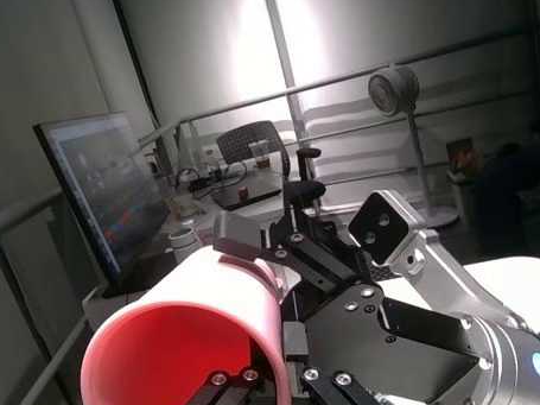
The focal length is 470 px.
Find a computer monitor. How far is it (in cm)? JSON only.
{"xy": [101, 190], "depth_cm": 107.3}
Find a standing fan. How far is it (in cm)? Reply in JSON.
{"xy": [396, 86], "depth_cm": 260.6}
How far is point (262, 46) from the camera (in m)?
3.040
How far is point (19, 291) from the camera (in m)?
1.305
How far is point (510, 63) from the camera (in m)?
2.870
